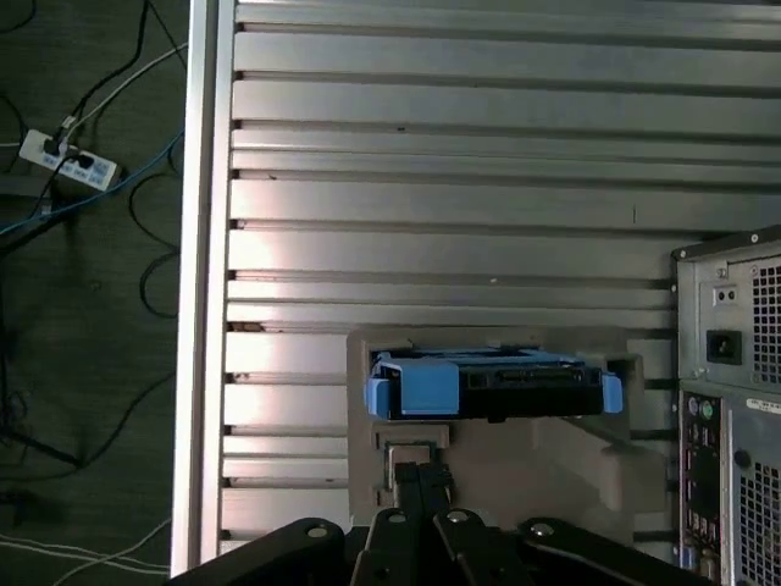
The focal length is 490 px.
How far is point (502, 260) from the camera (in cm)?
38.3
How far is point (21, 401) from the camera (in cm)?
117.5
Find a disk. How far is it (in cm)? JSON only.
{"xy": [488, 381], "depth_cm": 22.3}
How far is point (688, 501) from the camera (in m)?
0.358
